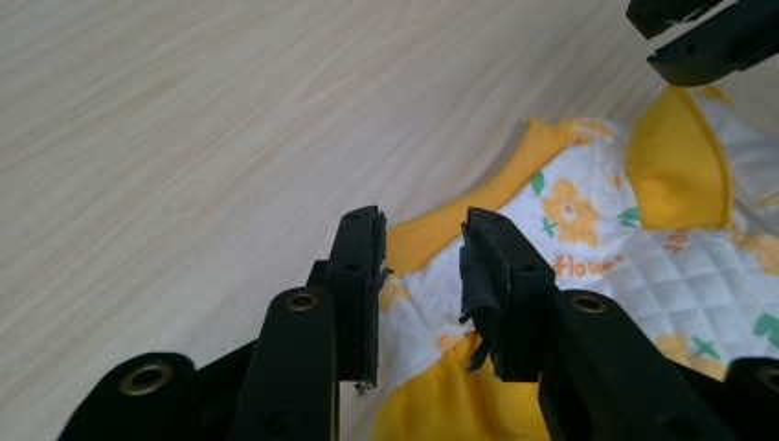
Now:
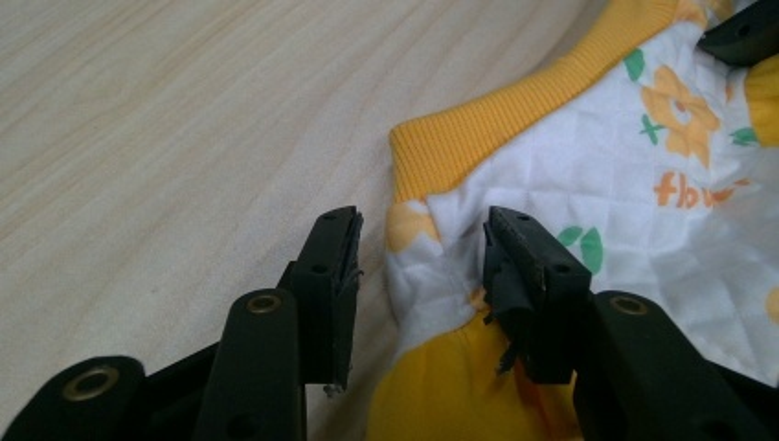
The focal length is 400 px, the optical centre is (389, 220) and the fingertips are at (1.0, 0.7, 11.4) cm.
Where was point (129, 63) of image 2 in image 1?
[202, 183]
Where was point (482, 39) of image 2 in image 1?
[450, 163]
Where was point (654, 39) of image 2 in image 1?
[551, 163]
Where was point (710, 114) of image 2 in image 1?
[591, 211]
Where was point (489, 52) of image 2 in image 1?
[456, 173]
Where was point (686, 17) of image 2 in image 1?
[574, 143]
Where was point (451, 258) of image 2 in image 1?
[420, 314]
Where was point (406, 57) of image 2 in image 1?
[397, 178]
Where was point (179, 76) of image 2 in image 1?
[237, 192]
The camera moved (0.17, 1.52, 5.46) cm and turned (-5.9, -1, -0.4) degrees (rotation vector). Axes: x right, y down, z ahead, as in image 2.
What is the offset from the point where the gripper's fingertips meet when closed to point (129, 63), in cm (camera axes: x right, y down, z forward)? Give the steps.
Match in image 1: (202, 183)
Lens distortion: small
Corrected for the turn = (202, 183) rotated by (5.9, 1, 0.4) degrees = (208, 140)
Parallax in x = 208 − 129 = 79 px
Pixels from centre = 208 − 389 = -181 px
Depth = (focal length × move right − pixels from centre × move ahead) ÷ parallax = (400 × 0.17 − (-181) × 5.46) ÷ 79 = (68 − (-988.26)) ÷ 79 = 1056.26 ÷ 79 = 13.4 cm
Right of the camera = (x − centre x) × depth ÷ focal length = (129 − 389) × 13.4 ÷ 400 = -8.7 cm
Down from the camera = (y − centre y) × depth ÷ focal length = (63 − 220) × 13.4 ÷ 400 = -5.3 cm
Offset = (right, down, depth) − fingertips = (-8.7, -5.3, 13.4) − (1.0, 0.7, 11.4) = (-9.7, -6.0, 2.0) cm
Is that point where the fingertips would close? no
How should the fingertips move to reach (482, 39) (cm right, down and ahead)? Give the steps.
Match in image 1: (450, 163)
Lens distortion: small
Corrected for the turn = (450, 163) rotated by (5.9, 1, 0.4) degrees = (459, 120)
Parallax in y = 120 − 39 = 81 px
Pixels from centre = 120 − 220 = -100 px
Depth = (focal length × move down − pixels from centre × move ahead) ÷ parallax = (400 × 1.52 − (-100) × 5.46) ÷ 81 = (608 − (-546)) ÷ 81 = 1154 ÷ 81 = 14.2 cm
Right of the camera = (x − centre x) × depth ÷ focal length = (482 − 389) × 14.2 ÷ 400 = 3.3 cm
Down from the camera = (y − centre y) × depth ÷ focal length = (39 − 220) × 14.2 ÷ 400 = -6.4 cm
Offset = (right, down, depth) − fingertips = (3.3, -6.4, 14.2) − (1.0, 0.7, 11.4) = (2.3, -7.1, 2.8) cm
Is that point where the fingertips would close? no
